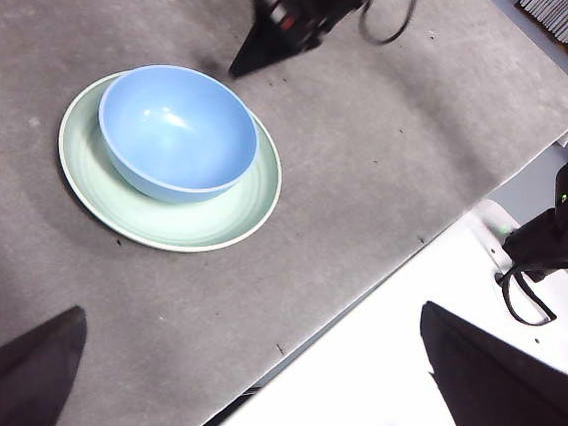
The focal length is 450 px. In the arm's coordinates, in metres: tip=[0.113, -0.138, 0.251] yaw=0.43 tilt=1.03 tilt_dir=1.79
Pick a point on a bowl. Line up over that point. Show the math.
Bowl: at (177, 127)
Where the gripper would land: below the picture
Offset right in the picture ≈ -0.010 m
Offset up in the picture ≈ 0.278 m
Picture right, in the arm's axes = (cos(yaw), sin(yaw)) = (cos(0.43), sin(0.43)) = (0.909, 0.417)
Picture up, in the arm's axes = (-sin(yaw), cos(yaw)) = (-0.417, 0.909)
Move = offset right × picture right + offset up × picture up = -0.010 × (0.909, 0.417) + 0.278 × (-0.417, 0.909) = (-0.125, 0.249) m
New position = tip + move = (0.113, -0.138) + (-0.125, 0.249) = (-0.012, 0.111) m
Length of the move = √((-0.125)² + 0.249²) = 0.279 m
Lined up to begin with (within 0.02 m)? 0.279 ≥ 0.02, so no
